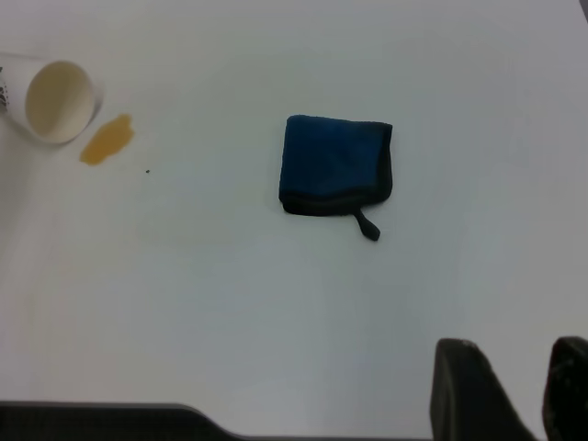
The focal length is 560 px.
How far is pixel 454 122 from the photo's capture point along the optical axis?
2.058 ft

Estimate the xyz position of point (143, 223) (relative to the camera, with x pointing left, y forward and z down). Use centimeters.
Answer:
(14.8, 57.0, -0.2)

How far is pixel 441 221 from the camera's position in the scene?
0.560m

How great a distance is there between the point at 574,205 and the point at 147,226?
0.430m

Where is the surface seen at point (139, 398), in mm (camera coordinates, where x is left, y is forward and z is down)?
(127, 477, 147)

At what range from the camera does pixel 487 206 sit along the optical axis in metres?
0.568

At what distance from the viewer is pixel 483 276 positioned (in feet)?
1.731

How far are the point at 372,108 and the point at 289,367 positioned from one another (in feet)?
1.035

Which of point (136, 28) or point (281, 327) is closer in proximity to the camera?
point (281, 327)

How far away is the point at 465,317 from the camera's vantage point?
0.506 m

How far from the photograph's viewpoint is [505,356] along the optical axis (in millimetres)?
487

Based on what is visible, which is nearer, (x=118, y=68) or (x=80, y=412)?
(x=80, y=412)

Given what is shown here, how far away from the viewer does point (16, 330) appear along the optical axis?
1.682 ft

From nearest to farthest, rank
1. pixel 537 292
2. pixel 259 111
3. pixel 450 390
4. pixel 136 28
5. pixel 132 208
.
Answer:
pixel 450 390 → pixel 537 292 → pixel 132 208 → pixel 259 111 → pixel 136 28

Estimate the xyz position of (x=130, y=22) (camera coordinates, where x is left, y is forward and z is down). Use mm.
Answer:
(206, 731, -263)

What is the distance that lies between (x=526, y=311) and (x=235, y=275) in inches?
10.57

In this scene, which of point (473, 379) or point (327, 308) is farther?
point (327, 308)

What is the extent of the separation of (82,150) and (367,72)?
13.48 inches

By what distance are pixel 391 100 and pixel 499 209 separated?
17.8 centimetres

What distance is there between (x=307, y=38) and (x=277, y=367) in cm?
42.4

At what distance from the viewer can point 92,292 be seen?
0.530 metres

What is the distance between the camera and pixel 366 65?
67.9 centimetres

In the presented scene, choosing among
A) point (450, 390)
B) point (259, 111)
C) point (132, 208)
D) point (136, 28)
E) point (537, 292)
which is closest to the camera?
point (450, 390)
